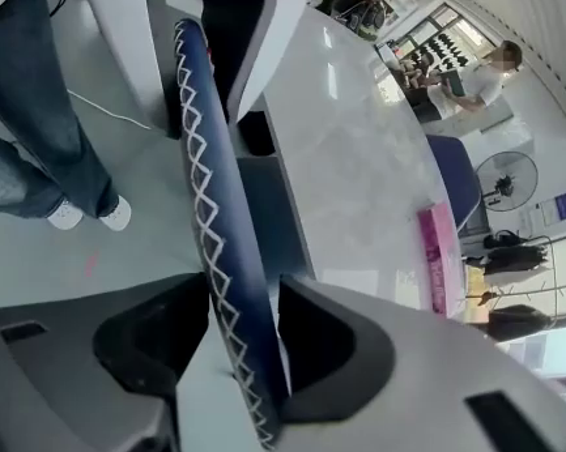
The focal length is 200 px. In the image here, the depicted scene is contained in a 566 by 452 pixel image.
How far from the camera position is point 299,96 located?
0.240 metres

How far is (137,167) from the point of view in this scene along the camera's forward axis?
73.7 cm

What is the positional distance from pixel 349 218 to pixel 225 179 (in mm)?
212

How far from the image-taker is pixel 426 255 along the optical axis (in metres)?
0.385

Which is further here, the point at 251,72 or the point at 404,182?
the point at 404,182

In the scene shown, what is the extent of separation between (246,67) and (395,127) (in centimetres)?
48.9

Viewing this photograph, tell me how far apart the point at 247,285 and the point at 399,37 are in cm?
677.2

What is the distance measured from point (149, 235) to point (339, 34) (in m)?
1.042

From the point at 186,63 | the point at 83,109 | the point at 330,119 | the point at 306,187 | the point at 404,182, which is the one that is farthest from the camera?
the point at 83,109

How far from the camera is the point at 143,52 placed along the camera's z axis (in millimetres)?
43

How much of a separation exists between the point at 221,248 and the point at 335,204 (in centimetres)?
18.7

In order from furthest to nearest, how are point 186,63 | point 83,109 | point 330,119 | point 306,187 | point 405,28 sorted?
point 405,28
point 83,109
point 330,119
point 306,187
point 186,63

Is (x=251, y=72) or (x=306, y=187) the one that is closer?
(x=251, y=72)

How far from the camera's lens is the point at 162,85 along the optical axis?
57 millimetres

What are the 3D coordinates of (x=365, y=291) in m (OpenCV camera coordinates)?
(0.104, 0.085, 0.250)

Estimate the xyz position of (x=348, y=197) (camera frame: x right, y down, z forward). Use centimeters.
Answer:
(8.5, -3.4, 25.4)

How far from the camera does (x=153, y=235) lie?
2.504ft

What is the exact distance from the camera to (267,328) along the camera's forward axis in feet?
0.247

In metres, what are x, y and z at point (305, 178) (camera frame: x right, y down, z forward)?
(0.026, -0.052, 0.217)

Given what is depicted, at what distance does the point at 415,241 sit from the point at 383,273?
5.42 inches

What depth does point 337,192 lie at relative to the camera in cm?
24.4

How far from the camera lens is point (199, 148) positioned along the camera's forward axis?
6.1cm
